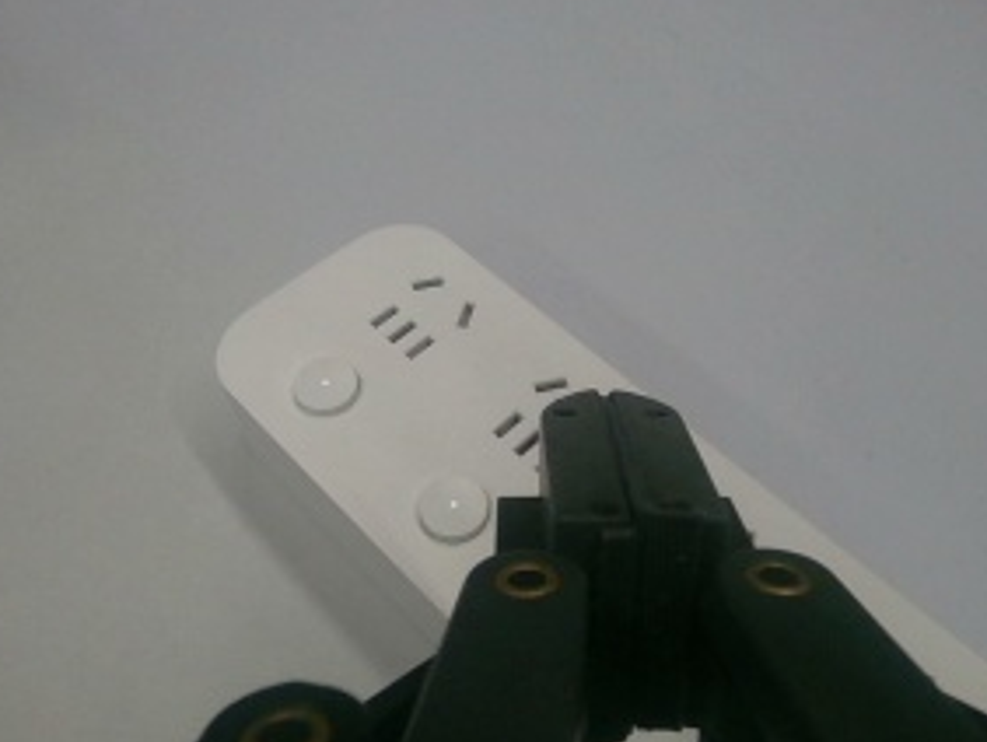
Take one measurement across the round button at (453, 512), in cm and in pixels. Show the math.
Real size ≈ 1.4 cm
Edges: (453, 477), (453, 544)
Apparent size = 544 - 477 = 67 px
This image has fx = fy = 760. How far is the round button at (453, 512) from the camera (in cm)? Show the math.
Distance from the camera = focal length × real size / apparent size = 760 × 1.4 / 67 = 15.9 cm
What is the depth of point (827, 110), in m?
0.28
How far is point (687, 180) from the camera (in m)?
0.26
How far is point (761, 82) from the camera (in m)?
0.29
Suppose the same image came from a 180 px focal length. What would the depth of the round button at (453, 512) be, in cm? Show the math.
Distance from the camera = focal length × real size / apparent size = 180 × 1.4 / 67 = 3.8 cm
